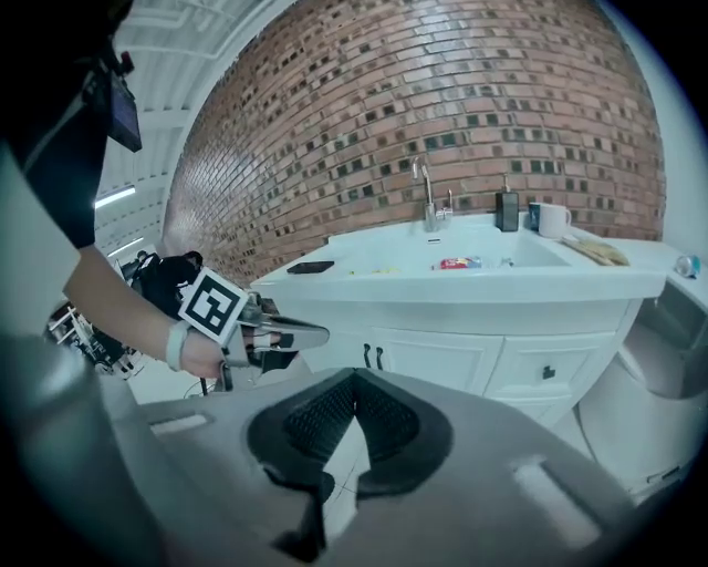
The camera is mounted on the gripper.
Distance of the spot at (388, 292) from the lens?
I'd say 27.6 cm.
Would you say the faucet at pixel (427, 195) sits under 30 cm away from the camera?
no
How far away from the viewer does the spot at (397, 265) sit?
The camera is 59.0 cm from the spot at (397, 265).
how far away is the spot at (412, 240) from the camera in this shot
It's 60.6 cm away.
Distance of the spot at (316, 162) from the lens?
Somewhere near 69.7 cm.
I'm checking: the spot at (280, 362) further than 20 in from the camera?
no
